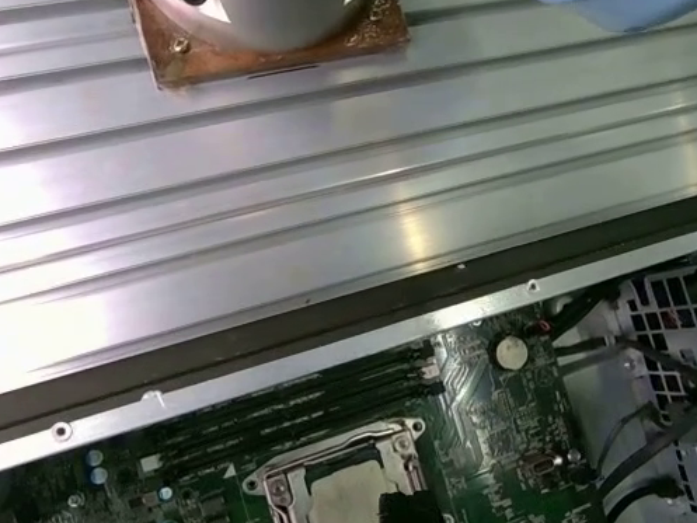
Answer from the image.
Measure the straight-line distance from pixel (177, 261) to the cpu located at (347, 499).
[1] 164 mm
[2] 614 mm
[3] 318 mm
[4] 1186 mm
1
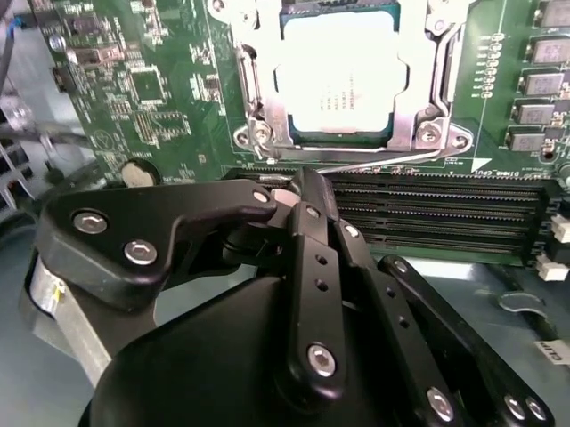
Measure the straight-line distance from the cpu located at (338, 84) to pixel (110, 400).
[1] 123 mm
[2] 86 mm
1
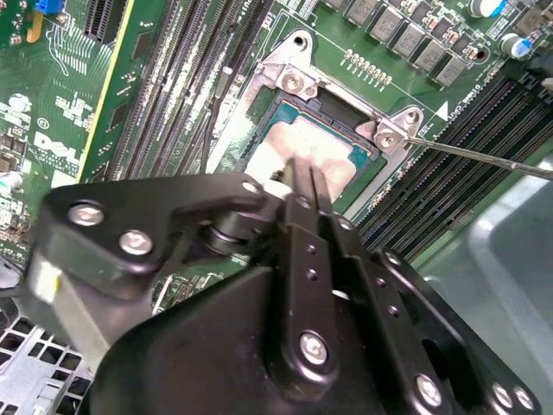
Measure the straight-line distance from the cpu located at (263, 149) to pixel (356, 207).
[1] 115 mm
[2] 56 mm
2
